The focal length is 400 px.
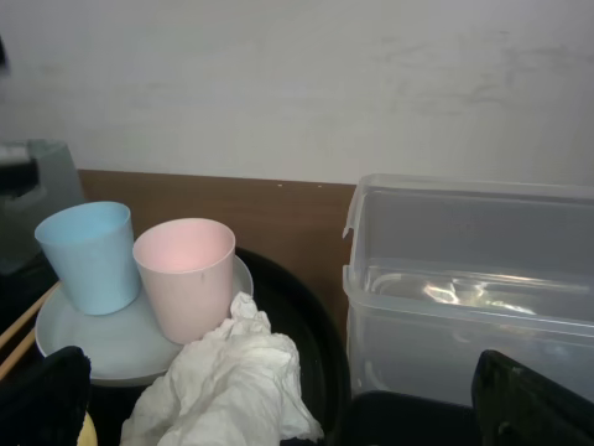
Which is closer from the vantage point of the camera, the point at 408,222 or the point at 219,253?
the point at 219,253

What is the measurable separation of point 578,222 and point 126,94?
2.012 ft

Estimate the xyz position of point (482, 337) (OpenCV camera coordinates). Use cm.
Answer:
(10.2, 6.3, 22.5)

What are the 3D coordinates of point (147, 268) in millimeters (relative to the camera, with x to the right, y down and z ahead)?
(-103, 31, 273)

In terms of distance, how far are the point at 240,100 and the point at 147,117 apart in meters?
0.161

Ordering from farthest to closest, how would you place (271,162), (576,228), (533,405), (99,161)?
1. (99,161)
2. (271,162)
3. (576,228)
4. (533,405)

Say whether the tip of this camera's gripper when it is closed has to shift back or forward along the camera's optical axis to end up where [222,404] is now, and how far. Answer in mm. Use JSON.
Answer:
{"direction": "forward", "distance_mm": 120}

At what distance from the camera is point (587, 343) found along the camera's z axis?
0.214 meters

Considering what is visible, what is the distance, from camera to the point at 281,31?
54.1cm

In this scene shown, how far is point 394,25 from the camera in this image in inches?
20.28

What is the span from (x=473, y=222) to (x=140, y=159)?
21.05 inches

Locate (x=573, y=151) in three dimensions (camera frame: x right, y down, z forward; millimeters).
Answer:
(369, -95, 550)

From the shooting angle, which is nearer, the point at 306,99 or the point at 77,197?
the point at 77,197

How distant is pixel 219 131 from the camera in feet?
2.051

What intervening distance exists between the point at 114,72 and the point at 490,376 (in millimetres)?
668

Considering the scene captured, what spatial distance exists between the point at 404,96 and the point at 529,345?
410mm

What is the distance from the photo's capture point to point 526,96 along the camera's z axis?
52.8 cm

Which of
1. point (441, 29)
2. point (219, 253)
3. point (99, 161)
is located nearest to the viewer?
point (219, 253)

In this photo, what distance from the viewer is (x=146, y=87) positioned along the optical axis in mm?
611

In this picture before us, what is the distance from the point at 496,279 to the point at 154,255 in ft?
1.052

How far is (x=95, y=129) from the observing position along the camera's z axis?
66.2 centimetres

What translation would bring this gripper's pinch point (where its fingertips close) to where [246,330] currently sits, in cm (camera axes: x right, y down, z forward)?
(-3.1, 4.1, 18.9)

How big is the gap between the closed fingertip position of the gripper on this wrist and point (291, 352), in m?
0.178

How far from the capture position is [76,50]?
1.970 ft

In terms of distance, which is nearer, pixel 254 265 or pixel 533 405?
pixel 533 405

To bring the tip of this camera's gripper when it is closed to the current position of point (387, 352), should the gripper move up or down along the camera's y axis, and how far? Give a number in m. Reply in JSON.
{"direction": "down", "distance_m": 0.045}

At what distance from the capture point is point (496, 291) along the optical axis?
39.3 centimetres
